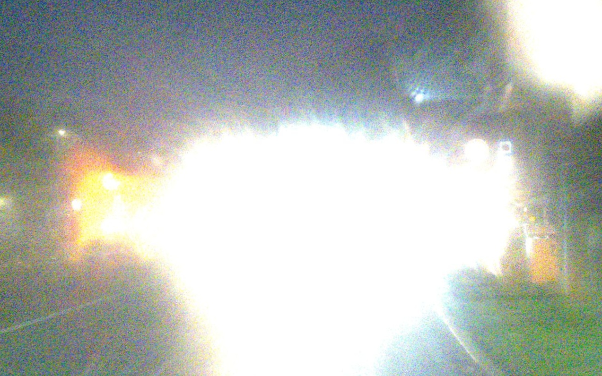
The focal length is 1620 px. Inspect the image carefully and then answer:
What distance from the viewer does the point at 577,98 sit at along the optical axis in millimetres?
21100

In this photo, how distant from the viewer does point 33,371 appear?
13.6m

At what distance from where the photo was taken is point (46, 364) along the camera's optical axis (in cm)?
1380

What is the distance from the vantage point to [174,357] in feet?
49.0

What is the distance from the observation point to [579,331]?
15.4 meters

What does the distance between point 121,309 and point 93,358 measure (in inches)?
255

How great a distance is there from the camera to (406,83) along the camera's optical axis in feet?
139

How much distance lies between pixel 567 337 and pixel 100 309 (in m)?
7.90

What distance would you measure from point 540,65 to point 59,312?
697 centimetres

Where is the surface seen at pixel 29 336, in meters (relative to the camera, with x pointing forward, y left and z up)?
(16.72, 2.82, -1.53)

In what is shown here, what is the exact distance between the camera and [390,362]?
14.8 metres

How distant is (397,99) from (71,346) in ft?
91.2

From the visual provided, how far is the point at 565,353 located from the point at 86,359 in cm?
419

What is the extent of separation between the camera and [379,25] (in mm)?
42465

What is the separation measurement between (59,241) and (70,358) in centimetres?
2308

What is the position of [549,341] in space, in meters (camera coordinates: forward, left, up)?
(14.95, -2.29, -1.41)

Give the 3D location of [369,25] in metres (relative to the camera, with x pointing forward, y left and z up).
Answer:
(42.45, -1.79, 4.22)

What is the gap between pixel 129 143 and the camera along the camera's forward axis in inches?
1798
